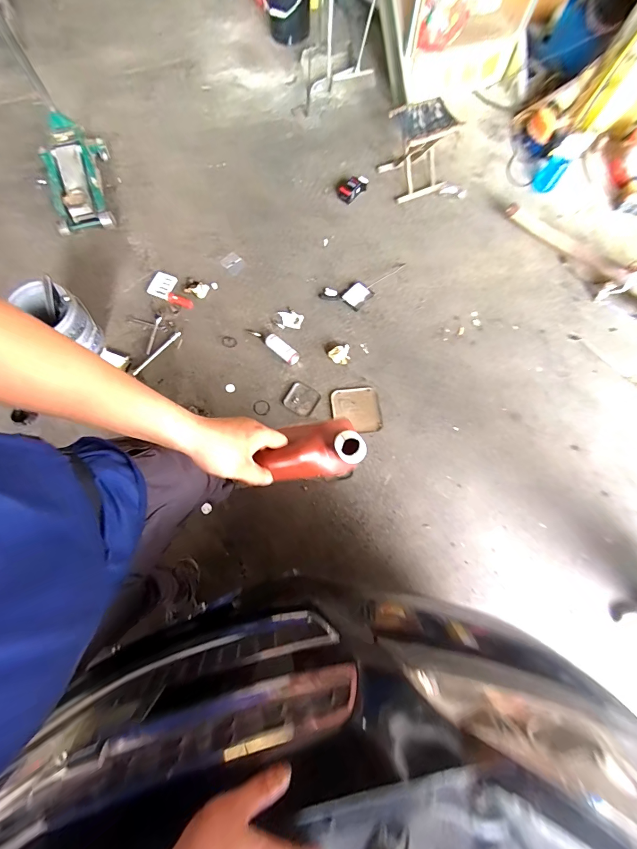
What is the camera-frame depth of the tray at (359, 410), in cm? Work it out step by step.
Edge pixels: (330, 411), (381, 411)
Physical span across the view ~ 22.3 cm
Span in the image = 381 - 330 = 51 px
Focal length ~ 340 px
Depth = focal length * physical span / span in the image = 340 * 22.3 / 51 = 148.7 cm
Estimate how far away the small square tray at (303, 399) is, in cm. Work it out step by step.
Edge pixels: (287, 391), (314, 408)
Physical span across the view ~ 14.8 cm
Span in the image = sqrt((314 - 287)**2 + (408 - 391)**2) = 32 px
Depth = focal length * physical span / span in the image = 340 * 14.8 / 32 = 157.2 cm
